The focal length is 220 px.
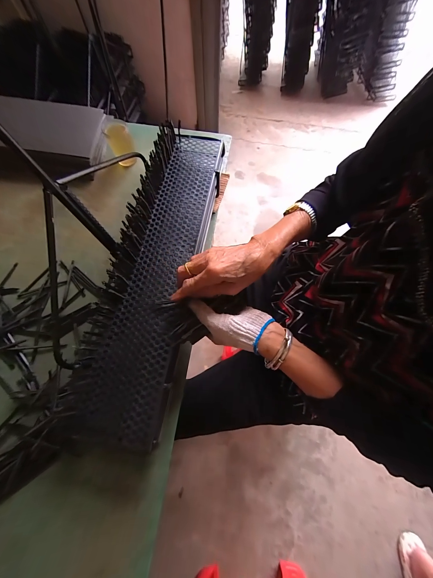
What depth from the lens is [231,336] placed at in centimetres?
30.3

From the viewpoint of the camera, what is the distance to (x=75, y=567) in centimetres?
33.4

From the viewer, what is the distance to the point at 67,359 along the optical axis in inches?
16.64

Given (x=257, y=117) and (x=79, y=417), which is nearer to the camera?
(x=79, y=417)

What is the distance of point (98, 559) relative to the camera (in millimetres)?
337

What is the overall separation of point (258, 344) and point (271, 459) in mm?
876

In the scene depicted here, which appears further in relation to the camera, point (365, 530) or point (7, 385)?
point (365, 530)

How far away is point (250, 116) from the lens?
1510mm

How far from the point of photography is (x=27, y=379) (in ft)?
1.343

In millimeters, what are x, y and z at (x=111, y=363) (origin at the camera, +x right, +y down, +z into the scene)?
(-169, 119, 346)

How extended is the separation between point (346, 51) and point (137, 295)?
1.978 m

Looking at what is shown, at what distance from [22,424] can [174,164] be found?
1.887ft

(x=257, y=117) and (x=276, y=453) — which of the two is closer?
(x=276, y=453)

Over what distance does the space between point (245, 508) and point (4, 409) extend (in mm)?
897

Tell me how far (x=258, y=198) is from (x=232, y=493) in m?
1.425

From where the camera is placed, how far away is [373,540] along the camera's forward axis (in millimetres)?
813

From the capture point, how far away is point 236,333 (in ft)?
0.986

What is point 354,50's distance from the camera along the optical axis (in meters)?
1.305

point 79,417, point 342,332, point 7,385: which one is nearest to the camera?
point 342,332

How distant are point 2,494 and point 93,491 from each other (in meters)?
0.141

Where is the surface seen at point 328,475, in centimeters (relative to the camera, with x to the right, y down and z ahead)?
(44.9, 74.4, 86.4)

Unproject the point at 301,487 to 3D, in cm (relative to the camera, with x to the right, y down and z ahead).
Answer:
(33.5, 77.9, 84.9)

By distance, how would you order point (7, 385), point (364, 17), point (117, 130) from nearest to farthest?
point (7, 385), point (117, 130), point (364, 17)
